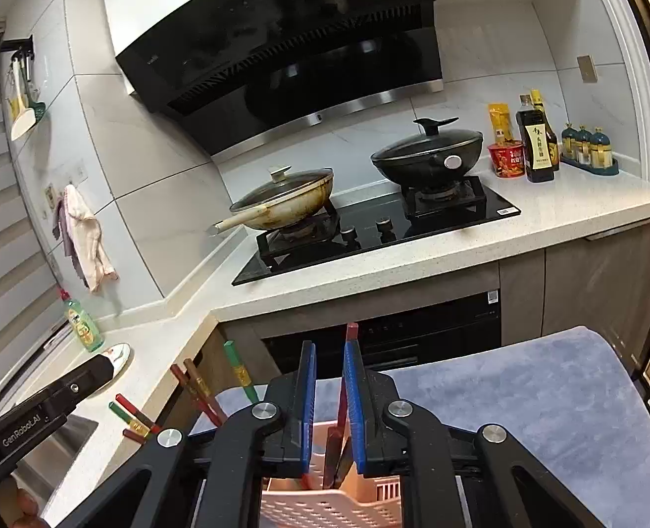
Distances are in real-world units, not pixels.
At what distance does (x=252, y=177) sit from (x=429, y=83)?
753 millimetres

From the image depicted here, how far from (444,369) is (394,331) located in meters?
0.29

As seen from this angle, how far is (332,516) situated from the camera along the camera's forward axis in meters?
0.20

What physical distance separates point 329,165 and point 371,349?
69.7 cm

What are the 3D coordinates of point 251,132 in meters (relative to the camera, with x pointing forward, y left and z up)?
(1.005, 0.261, 0.470)

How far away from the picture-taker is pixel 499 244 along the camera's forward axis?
540 mm

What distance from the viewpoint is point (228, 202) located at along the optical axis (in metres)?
1.19

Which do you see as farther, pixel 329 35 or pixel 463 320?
pixel 329 35

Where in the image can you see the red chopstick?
(352, 332)

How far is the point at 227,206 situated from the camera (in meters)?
1.18

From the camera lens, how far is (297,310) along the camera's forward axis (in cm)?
68.6

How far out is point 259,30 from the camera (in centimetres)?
61.8

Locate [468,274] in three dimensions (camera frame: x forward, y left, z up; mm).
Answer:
(590, -297, -20)

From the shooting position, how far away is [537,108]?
676 mm

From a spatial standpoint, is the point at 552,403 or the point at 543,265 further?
the point at 543,265

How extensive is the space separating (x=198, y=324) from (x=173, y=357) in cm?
11.4

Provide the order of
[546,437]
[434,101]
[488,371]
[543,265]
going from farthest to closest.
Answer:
[434,101] → [543,265] → [488,371] → [546,437]

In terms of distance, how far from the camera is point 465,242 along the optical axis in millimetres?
584
